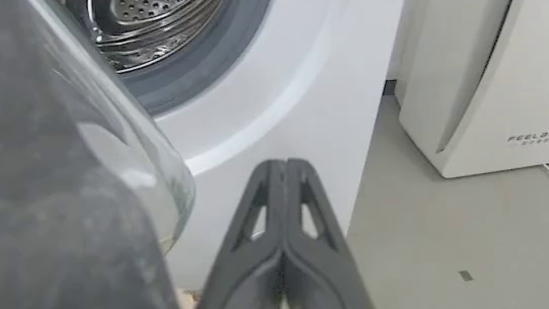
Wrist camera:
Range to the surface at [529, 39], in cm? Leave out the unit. 76.8
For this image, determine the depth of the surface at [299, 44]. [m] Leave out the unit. 0.509
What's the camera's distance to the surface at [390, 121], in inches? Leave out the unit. 44.5
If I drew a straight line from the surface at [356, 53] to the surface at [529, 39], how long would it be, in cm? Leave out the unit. 42.1
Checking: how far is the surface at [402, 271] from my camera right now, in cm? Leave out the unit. 78.9
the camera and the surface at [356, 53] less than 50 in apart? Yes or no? Yes.
